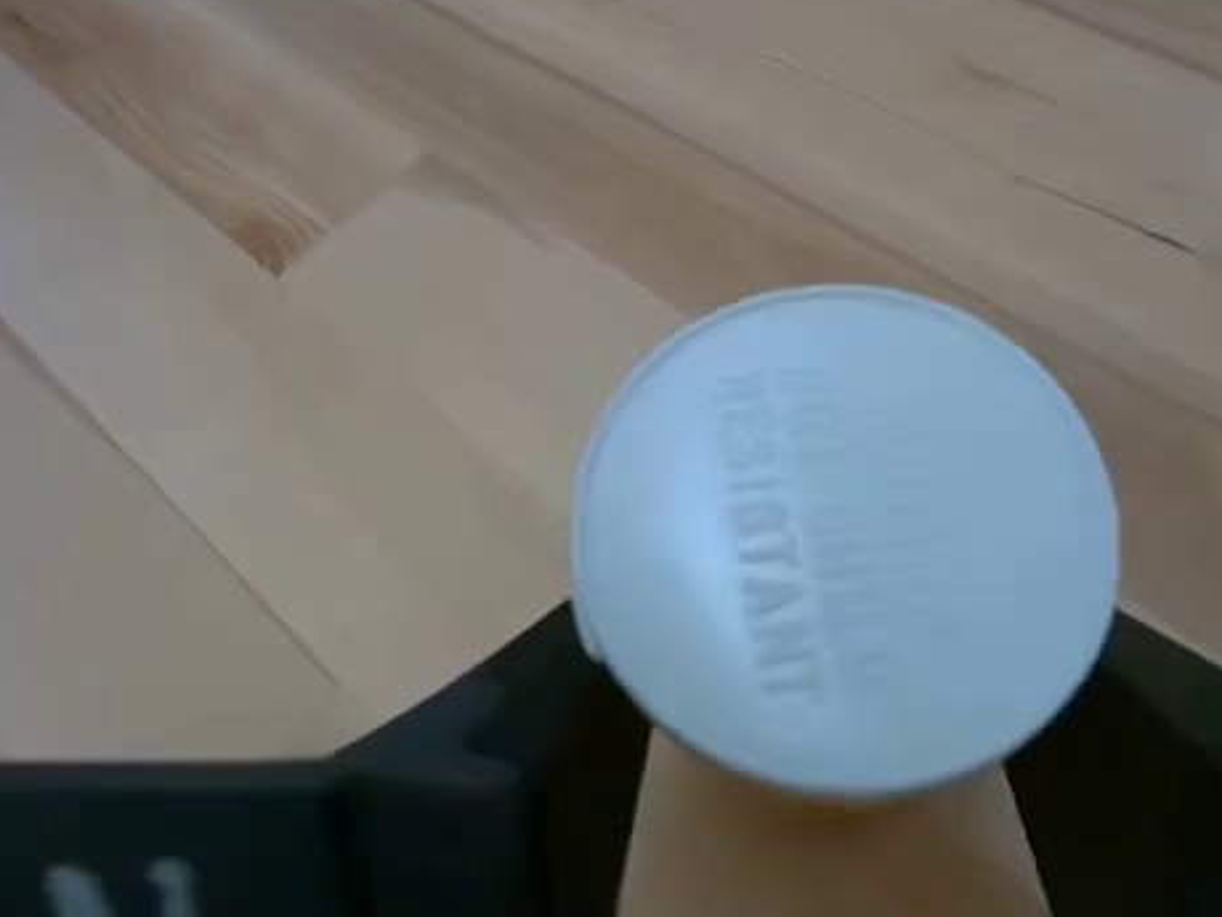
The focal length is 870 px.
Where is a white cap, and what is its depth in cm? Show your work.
Position in the image: (851, 519)
Endpoints: (575, 542), (1117, 542)
Size in pixels = 1117 - 575 = 542 px
Physical size ~ 4.5 cm
Depth = focal length * physical size / size in pixels = 870 * 4.5 / 542 = 7.2 cm
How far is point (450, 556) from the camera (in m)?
0.148
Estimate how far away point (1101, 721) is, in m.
0.072
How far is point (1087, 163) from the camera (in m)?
0.172
